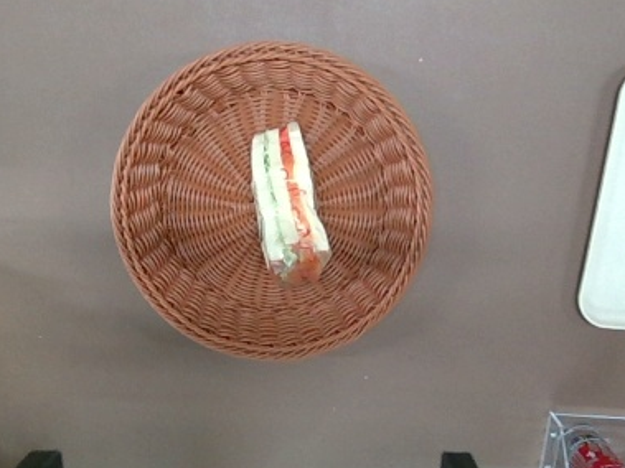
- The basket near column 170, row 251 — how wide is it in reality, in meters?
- The basket near column 170, row 251: about 0.293 meters.
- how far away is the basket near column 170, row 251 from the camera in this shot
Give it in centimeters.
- Looks like 63.1 centimeters.
